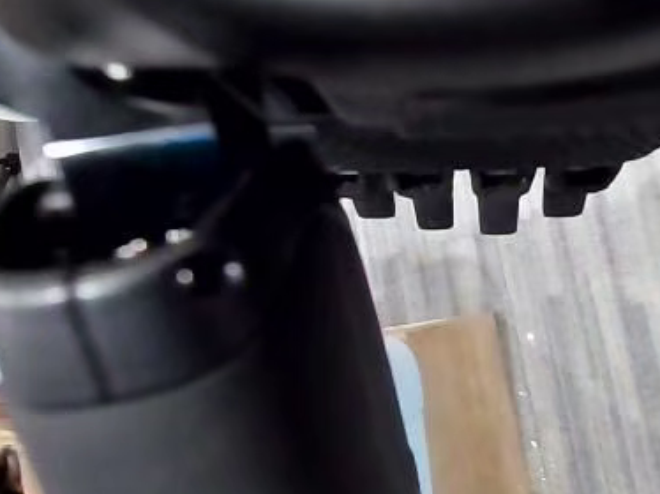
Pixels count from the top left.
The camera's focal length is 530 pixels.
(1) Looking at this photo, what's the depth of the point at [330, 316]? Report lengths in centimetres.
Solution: 6.2
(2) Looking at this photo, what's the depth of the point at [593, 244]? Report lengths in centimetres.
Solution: 59.7
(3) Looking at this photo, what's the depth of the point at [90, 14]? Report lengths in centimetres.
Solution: 5.5
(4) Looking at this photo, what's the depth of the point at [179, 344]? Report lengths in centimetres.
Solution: 4.9
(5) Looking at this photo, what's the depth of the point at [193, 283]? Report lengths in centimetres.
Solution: 5.0
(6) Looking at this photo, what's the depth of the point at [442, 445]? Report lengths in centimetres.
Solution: 61.5
